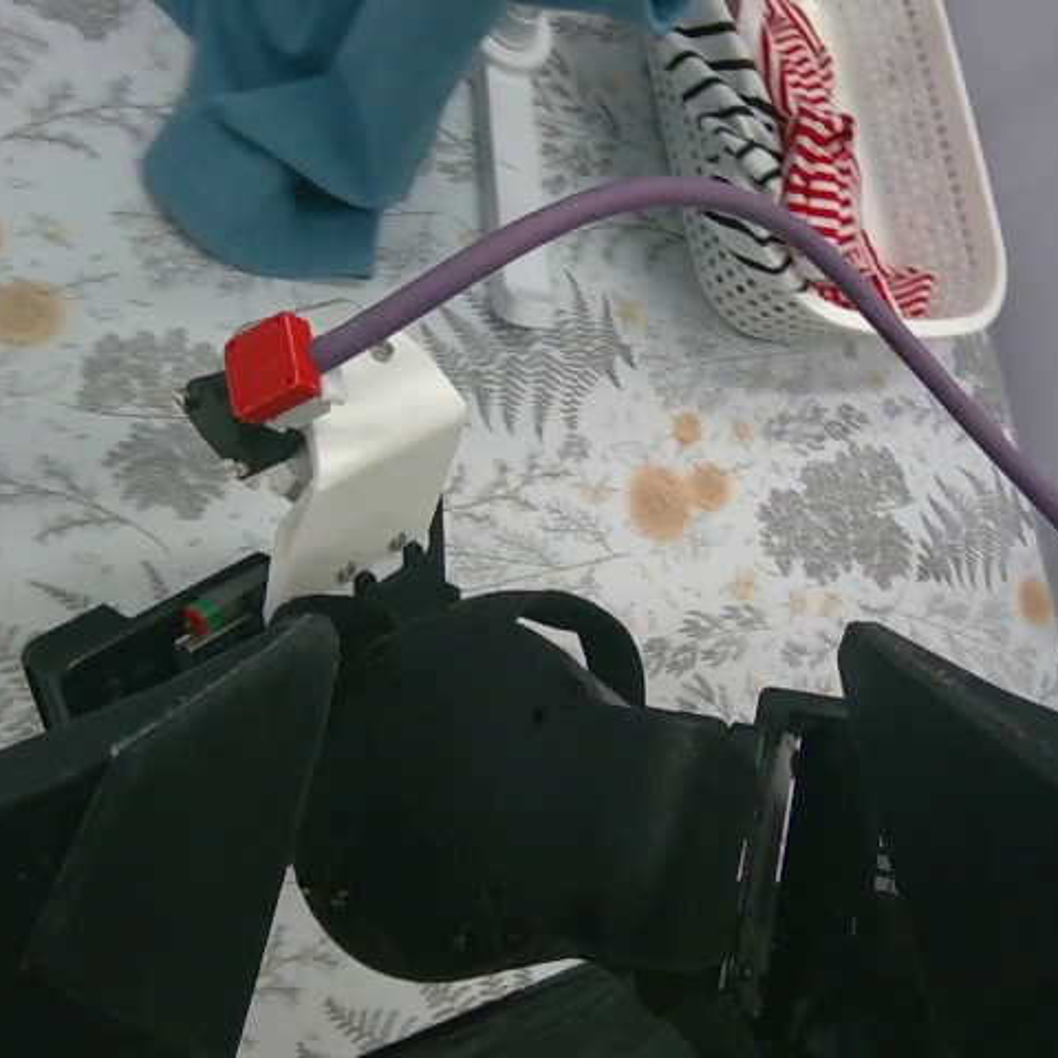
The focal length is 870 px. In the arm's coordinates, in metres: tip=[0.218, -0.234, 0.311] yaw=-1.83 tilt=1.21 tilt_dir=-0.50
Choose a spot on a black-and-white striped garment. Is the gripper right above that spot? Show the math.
Black-and-white striped garment: at (704, 54)
Going straight down, the gripper lands at: (244, 717)
Offset right in the picture ≈ 0.172 m
Offset up in the picture ≈ 0.351 m
Picture right, in the arm's axes = (cos(yaw), sin(yaw)) = (cos(-1.83), sin(-1.83)) = (-0.256, -0.967)
Picture up, in the arm's axes = (-sin(yaw), cos(yaw)) = (0.967, -0.256)
Move = offset right * picture right + offset up * picture up = 0.172 * (-0.256, -0.967) + 0.351 * (0.967, -0.256) = (0.295, -0.256) m
New position = tip + move = (0.218, -0.234) + (0.295, -0.256) = (0.513, -0.490) m
Length of the move = sqrt(0.295^2 + (-0.256)^2) = 0.391 m
Lined up (within 0.02 m)? 0.391 >= 0.02, so no
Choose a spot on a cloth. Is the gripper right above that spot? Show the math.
Cloth: at (300, 126)
Going straight down, the gripper lands at: (244, 717)
Offset right in the picture ≈ -0.017 m, after correcting for the viewing angle (in raw pixels, the point is right of the landing spot)
Offset up in the picture ≈ 0.262 m
Picture right, in the arm's axes = (cos(yaw), sin(yaw)) = (cos(-1.83), sin(-1.83)) = (-0.256, -0.967)
Picture up, in the arm's axes = (-sin(yaw), cos(yaw)) = (0.967, -0.256)
Move = offset right * picture right + offset up * picture up = -0.017 * (-0.256, -0.967) + 0.262 * (0.967, -0.256) = (0.258, -0.051) m
New position = tip + move = (0.218, -0.234) + (0.258, -0.051) = (0.476, -0.285) m
Length of the move = sqrt(0.258^2 + (-0.051)^2) = 0.263 m
Lined up (within 0.02 m)? 0.263 >= 0.02, so no
